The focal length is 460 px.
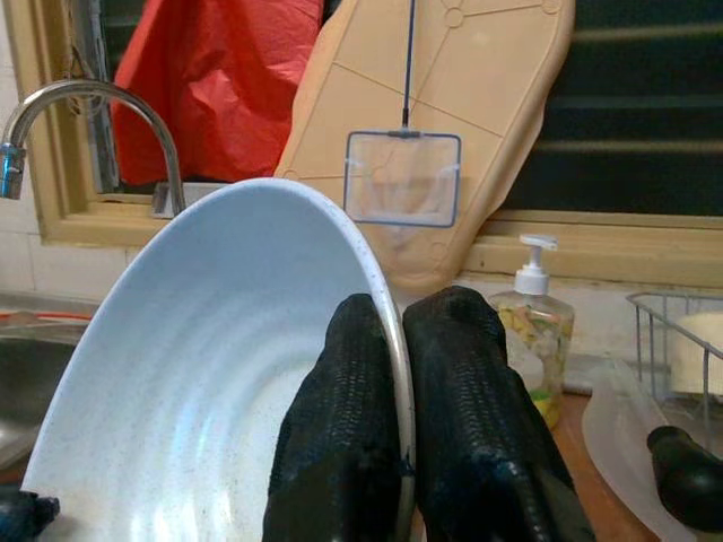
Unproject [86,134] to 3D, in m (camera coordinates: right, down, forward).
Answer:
(-0.429, -0.206, 0.711)

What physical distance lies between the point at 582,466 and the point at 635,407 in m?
0.094

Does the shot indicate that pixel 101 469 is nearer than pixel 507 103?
Yes

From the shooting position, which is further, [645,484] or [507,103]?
[507,103]

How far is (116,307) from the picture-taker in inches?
7.27

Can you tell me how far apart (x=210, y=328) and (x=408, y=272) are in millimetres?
386

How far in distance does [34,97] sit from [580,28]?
61.1 centimetres

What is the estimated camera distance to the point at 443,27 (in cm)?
51.1

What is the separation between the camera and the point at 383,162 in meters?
0.508

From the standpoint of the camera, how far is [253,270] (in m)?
0.168

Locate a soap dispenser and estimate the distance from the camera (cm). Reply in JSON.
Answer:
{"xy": [531, 338], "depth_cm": 40.8}

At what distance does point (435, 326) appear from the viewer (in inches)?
2.98

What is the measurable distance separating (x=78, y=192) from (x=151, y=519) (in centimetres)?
69.9

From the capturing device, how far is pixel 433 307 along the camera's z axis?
83 mm

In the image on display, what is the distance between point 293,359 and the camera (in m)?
0.168

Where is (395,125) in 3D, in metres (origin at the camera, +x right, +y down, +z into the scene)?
(0.044, -0.165, 0.534)

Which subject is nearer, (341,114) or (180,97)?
(341,114)

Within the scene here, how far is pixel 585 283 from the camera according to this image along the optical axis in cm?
51.7
